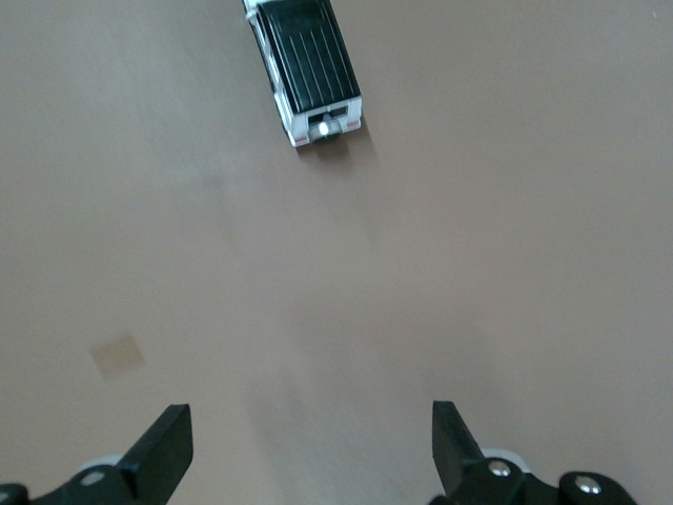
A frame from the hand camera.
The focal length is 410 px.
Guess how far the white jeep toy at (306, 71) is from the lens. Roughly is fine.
approx. 240 mm

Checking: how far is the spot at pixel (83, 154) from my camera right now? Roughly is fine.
approx. 274 mm

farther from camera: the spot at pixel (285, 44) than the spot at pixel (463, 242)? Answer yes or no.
no

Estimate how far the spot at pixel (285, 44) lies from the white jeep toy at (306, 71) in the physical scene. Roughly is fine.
approx. 19 mm

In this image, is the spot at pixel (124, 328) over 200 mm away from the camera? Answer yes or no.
yes

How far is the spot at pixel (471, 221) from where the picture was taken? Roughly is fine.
approx. 299 mm

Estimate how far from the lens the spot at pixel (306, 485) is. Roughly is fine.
approx. 285 mm

